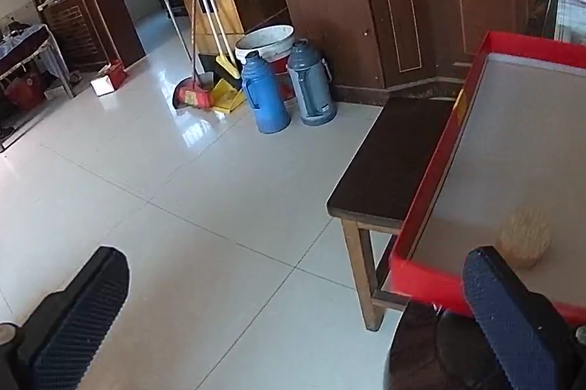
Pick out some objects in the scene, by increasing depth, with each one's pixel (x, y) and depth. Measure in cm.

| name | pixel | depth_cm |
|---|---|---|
| round beige food item | [524, 237] | 16.9 |
| dark wooden stool | [377, 190] | 65.0 |
| blue thermos | [309, 72] | 164.1 |
| blue thermos | [259, 86] | 167.5 |

